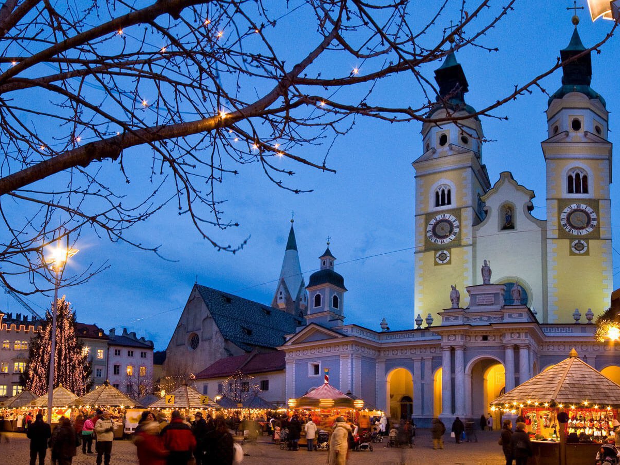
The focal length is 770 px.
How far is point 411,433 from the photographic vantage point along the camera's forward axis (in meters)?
33.4

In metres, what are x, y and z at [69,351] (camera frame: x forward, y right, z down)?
(64.48, -19.89, 9.86)

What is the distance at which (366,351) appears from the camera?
49125 mm

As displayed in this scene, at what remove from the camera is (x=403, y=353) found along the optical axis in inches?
1943

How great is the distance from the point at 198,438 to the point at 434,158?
38.6 meters

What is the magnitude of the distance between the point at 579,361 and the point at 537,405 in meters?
1.63

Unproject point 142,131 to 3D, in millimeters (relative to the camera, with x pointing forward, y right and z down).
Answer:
(5274, -1132, -685)

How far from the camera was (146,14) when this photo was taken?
4.79 meters

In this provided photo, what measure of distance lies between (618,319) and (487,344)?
1577 inches

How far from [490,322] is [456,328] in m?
1.99

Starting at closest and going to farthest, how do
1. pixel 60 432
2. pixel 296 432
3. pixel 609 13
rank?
pixel 609 13 < pixel 60 432 < pixel 296 432

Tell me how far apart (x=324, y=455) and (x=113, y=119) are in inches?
964

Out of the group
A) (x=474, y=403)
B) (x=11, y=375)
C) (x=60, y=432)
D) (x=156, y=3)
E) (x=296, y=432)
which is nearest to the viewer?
(x=156, y=3)

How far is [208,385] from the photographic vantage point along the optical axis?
2532 inches

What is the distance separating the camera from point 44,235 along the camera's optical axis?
6326 mm

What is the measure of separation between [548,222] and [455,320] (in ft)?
34.0

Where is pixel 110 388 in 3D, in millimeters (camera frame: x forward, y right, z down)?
(34560, -8859, 6917)

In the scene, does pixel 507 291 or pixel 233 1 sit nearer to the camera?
pixel 233 1

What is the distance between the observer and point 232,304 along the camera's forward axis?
77.4m

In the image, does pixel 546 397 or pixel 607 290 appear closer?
pixel 546 397

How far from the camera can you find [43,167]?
16.8ft

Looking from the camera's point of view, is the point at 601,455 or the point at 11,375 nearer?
the point at 601,455

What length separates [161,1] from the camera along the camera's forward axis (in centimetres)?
475
